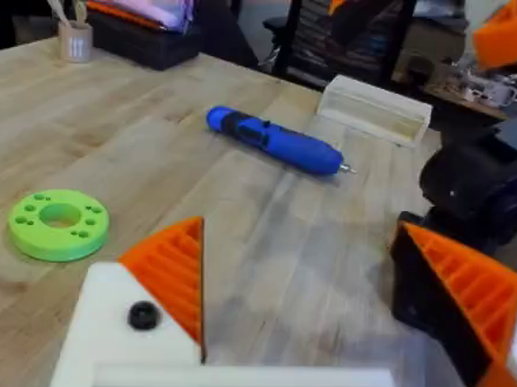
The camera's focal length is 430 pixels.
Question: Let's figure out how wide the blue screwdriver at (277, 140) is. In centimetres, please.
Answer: It's about 4.5 cm across.

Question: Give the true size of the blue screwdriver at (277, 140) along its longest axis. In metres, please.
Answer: Estimated 0.229 m.

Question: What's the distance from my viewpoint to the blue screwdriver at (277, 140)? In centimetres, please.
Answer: 60.4 cm.

